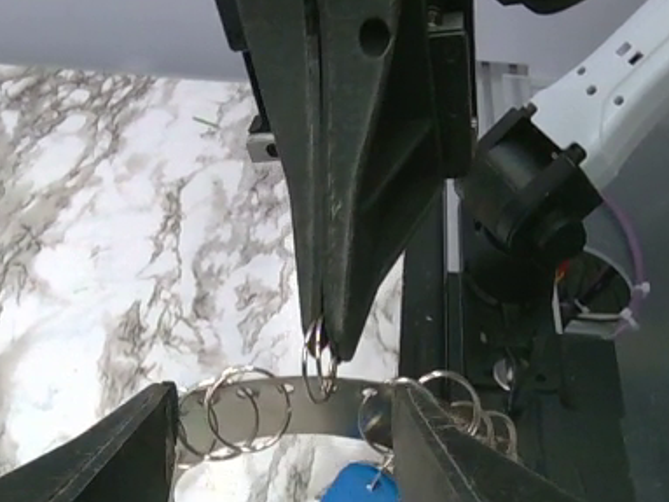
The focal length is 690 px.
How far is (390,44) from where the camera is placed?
0.177 meters

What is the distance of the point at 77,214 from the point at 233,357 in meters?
0.209

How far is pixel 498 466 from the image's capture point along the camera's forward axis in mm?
95

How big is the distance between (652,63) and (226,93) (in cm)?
42.8

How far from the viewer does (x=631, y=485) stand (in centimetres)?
44.8

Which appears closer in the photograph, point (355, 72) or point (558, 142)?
point (355, 72)

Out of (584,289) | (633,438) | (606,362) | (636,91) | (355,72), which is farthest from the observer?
(584,289)

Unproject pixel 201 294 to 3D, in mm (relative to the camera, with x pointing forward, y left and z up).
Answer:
(543, 106, -35)

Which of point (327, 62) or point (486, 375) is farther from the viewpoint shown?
point (486, 375)

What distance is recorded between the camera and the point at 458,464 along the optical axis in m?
0.095

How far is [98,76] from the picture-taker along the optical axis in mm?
735

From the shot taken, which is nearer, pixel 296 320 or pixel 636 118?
pixel 636 118

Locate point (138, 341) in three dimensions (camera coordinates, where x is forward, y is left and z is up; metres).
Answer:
(0.510, 0.148, -0.069)

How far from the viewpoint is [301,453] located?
0.455m

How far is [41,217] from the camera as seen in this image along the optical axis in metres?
0.592

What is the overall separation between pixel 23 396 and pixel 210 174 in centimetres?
26.3

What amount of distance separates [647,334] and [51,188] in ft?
1.711

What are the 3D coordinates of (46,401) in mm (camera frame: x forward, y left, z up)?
(473, 206, -107)

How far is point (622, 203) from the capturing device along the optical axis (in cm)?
63.2

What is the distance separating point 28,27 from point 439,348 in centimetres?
58.0

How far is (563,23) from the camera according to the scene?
721mm

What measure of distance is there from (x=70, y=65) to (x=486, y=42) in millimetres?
466

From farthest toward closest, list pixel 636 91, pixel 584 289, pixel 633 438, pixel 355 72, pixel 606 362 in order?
1. pixel 584 289
2. pixel 606 362
3. pixel 633 438
4. pixel 636 91
5. pixel 355 72
